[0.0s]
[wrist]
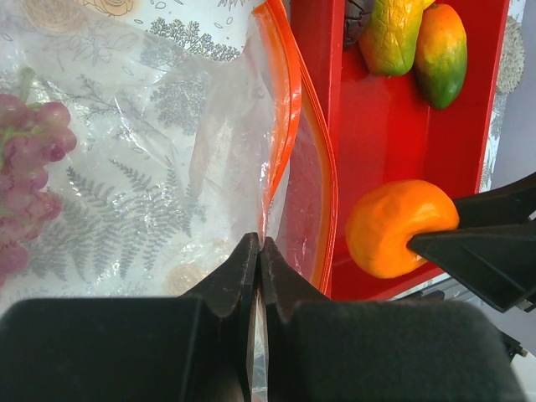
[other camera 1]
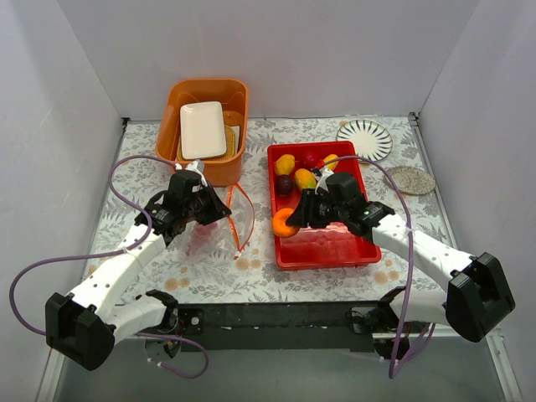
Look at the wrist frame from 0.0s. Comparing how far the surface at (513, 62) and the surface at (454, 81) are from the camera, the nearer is the surface at (454, 81).
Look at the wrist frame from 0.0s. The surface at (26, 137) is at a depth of 218 mm.
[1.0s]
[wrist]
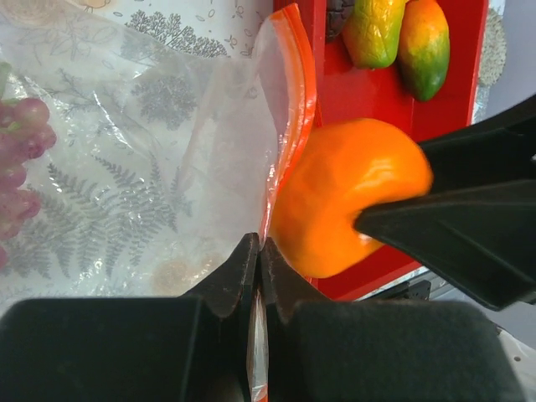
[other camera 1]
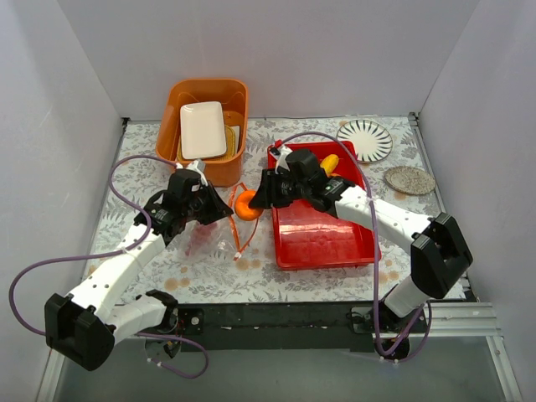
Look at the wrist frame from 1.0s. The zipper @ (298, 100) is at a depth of 131 mm.
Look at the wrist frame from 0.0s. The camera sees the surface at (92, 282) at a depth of 260 mm.
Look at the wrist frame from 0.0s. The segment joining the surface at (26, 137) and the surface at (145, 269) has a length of 134 mm.
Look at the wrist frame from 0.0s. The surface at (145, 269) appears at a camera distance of 283 mm.
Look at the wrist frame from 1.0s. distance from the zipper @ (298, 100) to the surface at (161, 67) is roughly 176 mm
